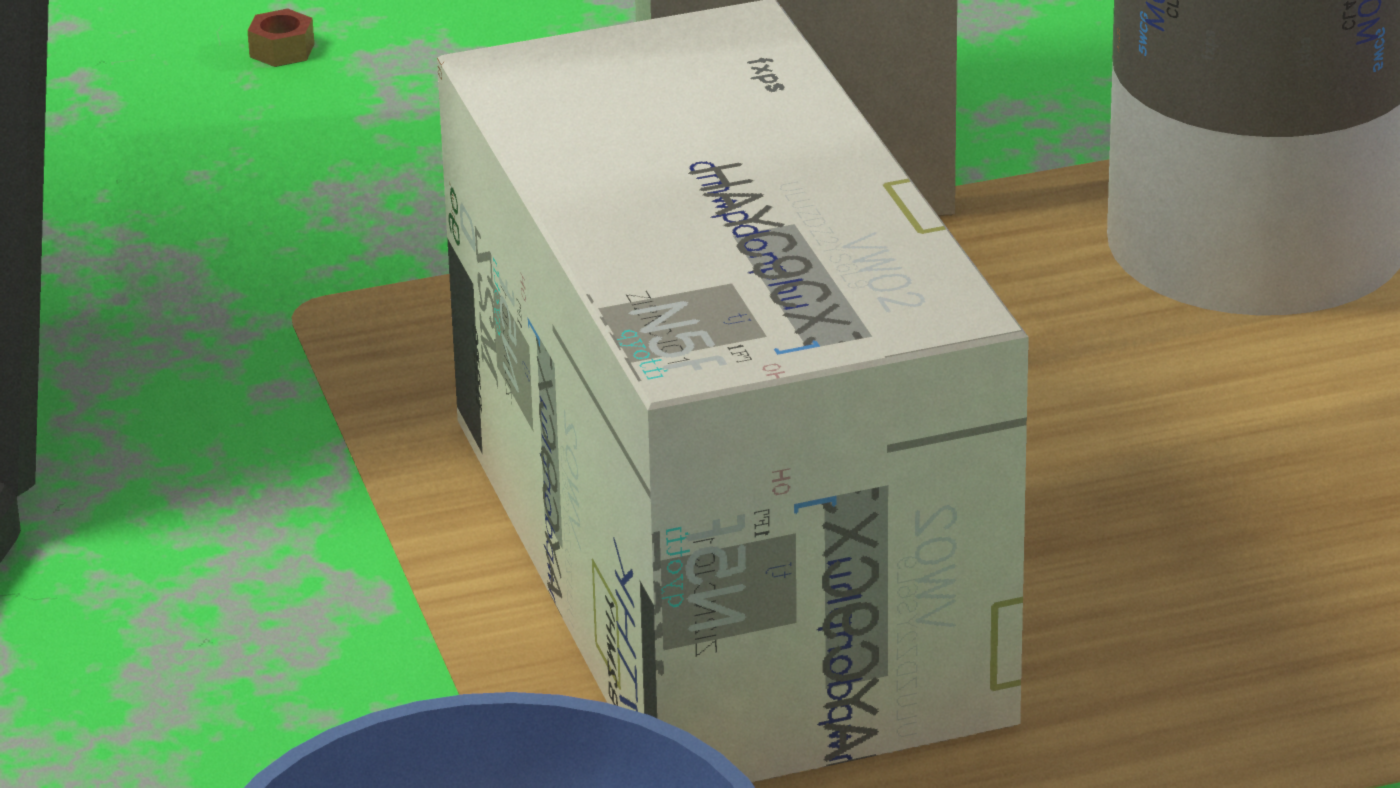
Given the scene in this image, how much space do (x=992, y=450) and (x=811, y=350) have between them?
0.04m

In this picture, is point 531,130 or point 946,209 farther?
point 946,209

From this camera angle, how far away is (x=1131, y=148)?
35.53 inches

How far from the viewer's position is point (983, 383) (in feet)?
2.46

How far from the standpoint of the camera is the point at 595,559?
2.580ft

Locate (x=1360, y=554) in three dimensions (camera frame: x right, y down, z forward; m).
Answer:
(0.119, 0.029, 0.833)

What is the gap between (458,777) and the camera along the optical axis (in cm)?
74.7

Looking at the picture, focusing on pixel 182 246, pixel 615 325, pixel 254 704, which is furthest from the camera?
pixel 182 246

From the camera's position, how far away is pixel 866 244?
30.43 inches

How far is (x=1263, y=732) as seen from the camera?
0.79 m

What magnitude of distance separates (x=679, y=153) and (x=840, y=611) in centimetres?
8.9

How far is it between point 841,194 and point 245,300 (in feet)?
0.57

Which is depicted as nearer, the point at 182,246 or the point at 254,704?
the point at 254,704

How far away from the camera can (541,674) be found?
2.647ft

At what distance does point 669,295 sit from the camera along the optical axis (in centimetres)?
76.0

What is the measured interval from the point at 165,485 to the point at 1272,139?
0.723ft

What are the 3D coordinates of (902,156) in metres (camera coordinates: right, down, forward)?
(0.041, -0.048, 0.929)

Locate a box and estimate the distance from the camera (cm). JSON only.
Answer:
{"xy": [736, 389], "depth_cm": 73.6}
